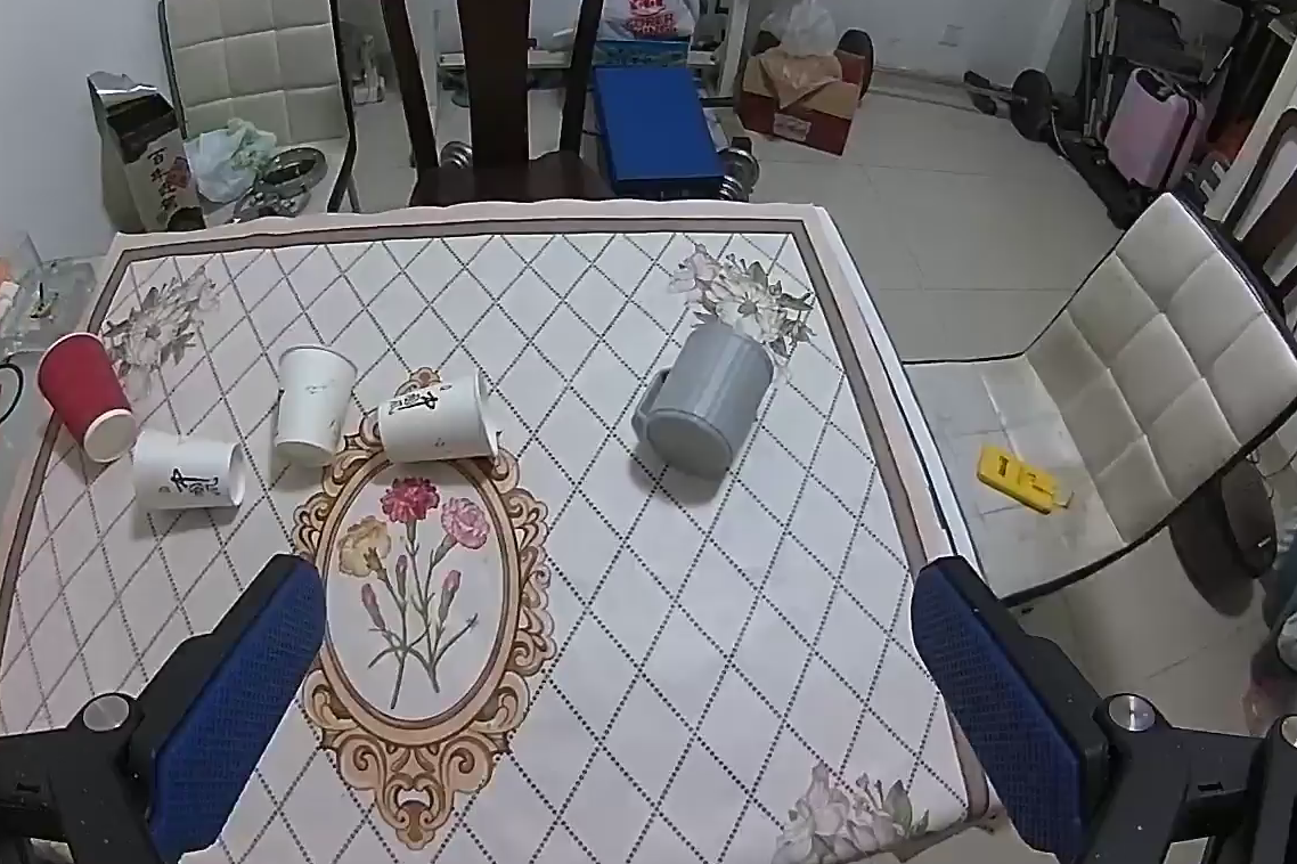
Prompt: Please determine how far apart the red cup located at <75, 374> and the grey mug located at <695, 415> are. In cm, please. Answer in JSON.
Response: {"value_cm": 57.2}

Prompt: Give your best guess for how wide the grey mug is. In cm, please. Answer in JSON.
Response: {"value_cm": 9.0}

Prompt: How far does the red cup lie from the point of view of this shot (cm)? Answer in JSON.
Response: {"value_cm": 51.8}

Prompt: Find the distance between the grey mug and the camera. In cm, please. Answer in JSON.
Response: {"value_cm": 54.0}

